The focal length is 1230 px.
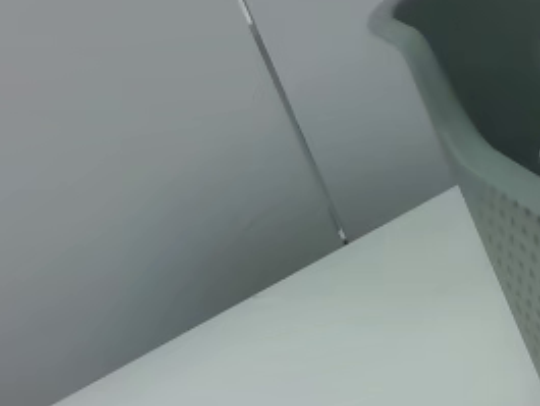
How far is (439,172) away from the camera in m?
0.847

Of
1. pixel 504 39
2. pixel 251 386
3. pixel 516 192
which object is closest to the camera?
pixel 516 192

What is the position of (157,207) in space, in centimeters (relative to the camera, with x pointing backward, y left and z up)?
(-82.0, 7.4, -0.3)

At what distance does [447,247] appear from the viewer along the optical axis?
692 millimetres

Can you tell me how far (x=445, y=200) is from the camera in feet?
2.472

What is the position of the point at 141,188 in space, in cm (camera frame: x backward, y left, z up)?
(-81.4, 8.5, 0.9)

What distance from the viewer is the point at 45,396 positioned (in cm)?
84.7

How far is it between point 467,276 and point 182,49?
0.253 meters

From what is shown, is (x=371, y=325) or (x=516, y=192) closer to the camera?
(x=516, y=192)

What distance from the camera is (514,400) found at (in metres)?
0.531

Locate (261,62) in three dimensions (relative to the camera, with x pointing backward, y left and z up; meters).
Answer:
(-0.803, 0.005, 0.091)

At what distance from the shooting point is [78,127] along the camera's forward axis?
0.795 meters

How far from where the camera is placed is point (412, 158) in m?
0.841

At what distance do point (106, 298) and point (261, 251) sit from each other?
0.361 ft

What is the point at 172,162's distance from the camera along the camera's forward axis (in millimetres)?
812

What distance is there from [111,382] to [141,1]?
0.239m

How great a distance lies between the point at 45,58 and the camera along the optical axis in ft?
2.553

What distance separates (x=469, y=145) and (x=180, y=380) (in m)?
0.337

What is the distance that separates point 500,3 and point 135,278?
1.383 feet

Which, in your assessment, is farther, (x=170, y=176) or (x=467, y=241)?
(x=170, y=176)

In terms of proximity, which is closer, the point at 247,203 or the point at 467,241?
the point at 467,241

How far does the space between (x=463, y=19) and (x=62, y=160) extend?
39.4cm

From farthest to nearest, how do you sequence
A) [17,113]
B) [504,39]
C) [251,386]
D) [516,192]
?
[17,113] → [251,386] → [504,39] → [516,192]
